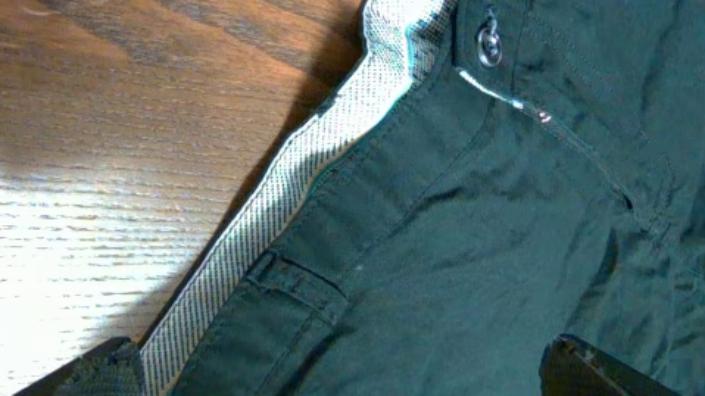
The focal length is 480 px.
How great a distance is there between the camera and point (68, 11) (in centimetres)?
13.4

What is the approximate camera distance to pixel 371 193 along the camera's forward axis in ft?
0.62

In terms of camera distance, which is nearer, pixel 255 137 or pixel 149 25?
pixel 149 25

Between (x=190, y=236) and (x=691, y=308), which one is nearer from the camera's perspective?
(x=190, y=236)

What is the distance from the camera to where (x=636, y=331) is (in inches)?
11.91

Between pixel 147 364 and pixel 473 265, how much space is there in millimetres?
145

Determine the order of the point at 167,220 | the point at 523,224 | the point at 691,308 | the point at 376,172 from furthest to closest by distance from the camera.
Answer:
the point at 691,308 → the point at 523,224 → the point at 376,172 → the point at 167,220

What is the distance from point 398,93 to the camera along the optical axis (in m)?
0.18

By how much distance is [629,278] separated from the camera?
0.29m

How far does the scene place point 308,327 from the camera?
0.19m

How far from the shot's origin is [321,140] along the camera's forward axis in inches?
6.92

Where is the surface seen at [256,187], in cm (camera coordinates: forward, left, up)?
(17.5, 3.5, 0.4)

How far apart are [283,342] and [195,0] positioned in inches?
4.93

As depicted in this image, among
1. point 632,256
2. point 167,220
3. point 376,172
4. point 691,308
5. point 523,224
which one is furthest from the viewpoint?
point 691,308

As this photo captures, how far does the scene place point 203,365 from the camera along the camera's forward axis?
0.17m

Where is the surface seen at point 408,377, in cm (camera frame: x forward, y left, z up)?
(22.9, -2.7, -8.6)

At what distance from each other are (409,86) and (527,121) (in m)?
0.07

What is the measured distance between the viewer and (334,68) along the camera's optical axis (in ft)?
0.59

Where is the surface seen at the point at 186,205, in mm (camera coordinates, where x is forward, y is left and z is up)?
(167, 59, -3)

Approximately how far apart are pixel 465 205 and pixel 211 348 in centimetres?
12.2

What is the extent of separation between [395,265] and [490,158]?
64 mm

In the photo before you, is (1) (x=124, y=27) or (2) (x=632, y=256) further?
(2) (x=632, y=256)

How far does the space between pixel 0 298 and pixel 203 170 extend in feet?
0.24
